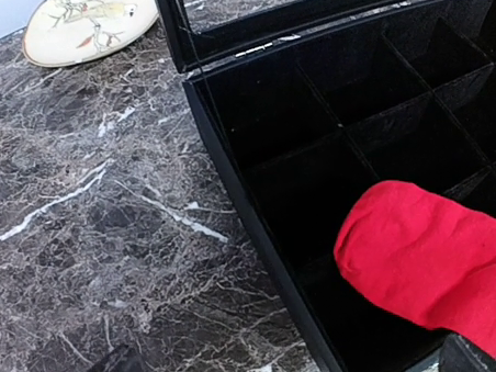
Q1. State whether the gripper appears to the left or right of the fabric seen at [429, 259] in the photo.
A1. left

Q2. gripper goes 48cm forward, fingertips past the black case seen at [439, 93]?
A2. yes

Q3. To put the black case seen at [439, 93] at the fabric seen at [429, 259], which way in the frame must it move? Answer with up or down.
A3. down

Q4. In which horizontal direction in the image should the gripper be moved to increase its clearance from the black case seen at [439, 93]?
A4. left

